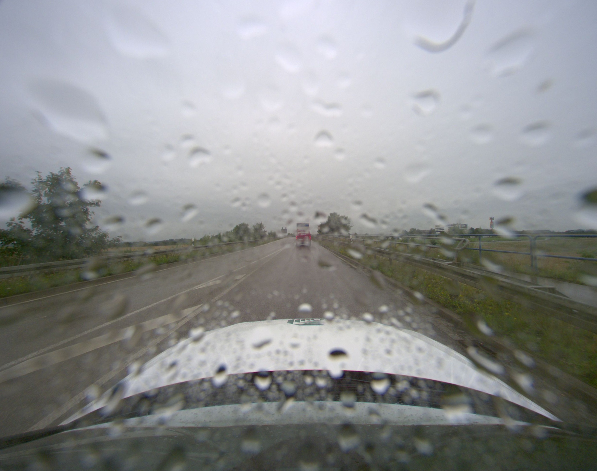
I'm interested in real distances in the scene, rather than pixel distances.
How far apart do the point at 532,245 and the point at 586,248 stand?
8839 millimetres

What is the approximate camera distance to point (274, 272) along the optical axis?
890 centimetres

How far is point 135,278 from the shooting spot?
8.76m

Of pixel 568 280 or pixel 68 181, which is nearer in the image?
pixel 568 280

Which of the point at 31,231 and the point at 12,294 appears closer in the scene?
the point at 12,294

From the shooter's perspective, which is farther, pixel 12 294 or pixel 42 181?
pixel 42 181

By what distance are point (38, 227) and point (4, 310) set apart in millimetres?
6535

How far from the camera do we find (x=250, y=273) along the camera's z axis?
875 centimetres

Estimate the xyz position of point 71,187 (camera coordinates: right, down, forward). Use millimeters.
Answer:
(-11106, -2224, 10720)

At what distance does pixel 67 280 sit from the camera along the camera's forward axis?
7.29 metres

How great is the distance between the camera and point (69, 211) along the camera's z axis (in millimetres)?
10988

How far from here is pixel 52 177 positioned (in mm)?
11200

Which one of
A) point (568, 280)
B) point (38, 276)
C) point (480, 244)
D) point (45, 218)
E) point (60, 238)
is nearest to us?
point (568, 280)

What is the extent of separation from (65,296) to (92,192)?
7973mm

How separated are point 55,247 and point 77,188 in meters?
2.92

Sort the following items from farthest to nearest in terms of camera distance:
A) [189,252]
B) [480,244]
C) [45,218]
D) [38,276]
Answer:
[189,252] → [45,218] → [480,244] → [38,276]

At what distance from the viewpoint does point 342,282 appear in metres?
7.04

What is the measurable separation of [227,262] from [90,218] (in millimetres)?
6834

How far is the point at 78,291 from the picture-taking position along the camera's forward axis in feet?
22.3

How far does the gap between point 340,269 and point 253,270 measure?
12.4ft

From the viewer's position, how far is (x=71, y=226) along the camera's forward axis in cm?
1028

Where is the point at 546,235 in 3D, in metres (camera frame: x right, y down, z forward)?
(7.01, 0.04, 6.41)

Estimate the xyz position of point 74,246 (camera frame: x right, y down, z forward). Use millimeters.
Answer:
(-11132, 603, 10903)
